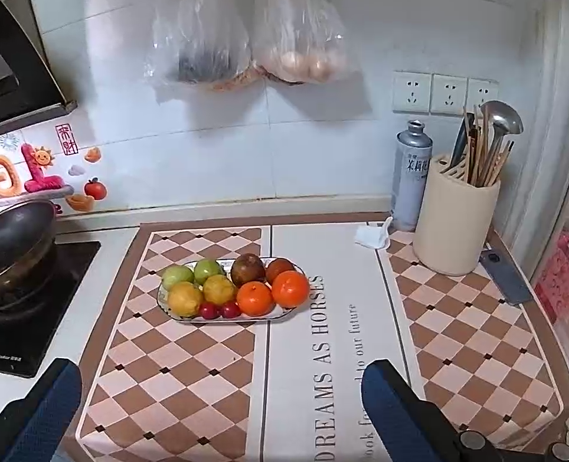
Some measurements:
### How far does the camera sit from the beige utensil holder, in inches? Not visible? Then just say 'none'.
24.8

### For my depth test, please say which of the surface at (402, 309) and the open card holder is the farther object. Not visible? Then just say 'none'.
none

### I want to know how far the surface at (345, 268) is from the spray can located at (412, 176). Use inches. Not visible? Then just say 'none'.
9.5

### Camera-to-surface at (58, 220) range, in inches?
33.7

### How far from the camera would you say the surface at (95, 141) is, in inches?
29.2

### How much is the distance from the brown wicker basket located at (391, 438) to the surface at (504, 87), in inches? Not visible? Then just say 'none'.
none

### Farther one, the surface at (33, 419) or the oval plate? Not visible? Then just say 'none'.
oval plate

